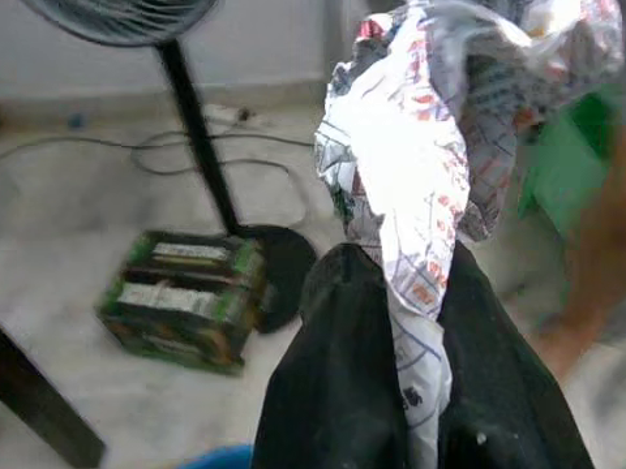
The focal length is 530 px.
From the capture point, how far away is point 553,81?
0.263 feet

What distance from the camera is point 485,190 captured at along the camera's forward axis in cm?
10.1

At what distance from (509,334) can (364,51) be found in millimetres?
53

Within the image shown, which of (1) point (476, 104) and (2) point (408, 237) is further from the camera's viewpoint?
(1) point (476, 104)

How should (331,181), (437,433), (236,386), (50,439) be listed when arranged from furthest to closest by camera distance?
(236,386) > (50,439) > (331,181) > (437,433)

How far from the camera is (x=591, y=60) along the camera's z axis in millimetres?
77

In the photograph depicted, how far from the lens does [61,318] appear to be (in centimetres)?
102.6

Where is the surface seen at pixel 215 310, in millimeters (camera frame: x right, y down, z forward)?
(-149, 119, 836)

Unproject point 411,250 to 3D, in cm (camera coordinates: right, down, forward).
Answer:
(1.1, 0.2, 6.0)

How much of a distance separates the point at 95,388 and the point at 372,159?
0.975 meters

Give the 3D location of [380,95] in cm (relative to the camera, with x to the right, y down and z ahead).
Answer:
(1.0, -2.0, 7.5)

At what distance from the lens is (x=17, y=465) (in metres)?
0.863

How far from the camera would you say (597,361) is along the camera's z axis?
34.33 inches

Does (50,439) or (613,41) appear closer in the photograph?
(613,41)

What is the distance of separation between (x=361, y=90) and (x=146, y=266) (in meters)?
0.887

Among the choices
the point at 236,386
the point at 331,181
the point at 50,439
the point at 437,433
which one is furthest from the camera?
the point at 236,386

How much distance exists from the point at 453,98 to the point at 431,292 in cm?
3.1

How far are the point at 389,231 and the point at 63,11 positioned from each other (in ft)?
2.090

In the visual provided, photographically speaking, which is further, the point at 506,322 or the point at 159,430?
the point at 159,430

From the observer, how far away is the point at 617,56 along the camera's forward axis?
77 mm

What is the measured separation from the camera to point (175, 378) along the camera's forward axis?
3.047 ft

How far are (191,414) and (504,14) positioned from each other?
0.899 meters

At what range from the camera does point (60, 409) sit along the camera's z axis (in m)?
0.755
